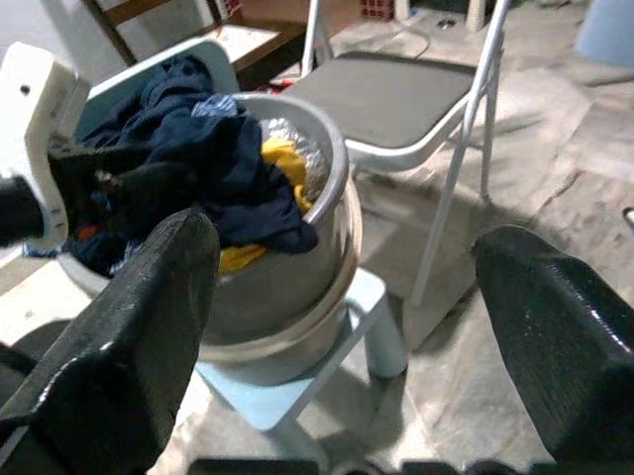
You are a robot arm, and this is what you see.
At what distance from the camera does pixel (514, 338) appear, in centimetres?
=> Approximately 8.5 cm.
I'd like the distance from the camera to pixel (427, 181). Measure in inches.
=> 46.1 in, roughly.
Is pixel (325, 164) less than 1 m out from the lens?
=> Yes
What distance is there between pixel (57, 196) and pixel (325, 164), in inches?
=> About 10.8 in apart.
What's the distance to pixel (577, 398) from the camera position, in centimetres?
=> 6.5 cm or so.
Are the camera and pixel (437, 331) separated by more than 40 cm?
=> Yes
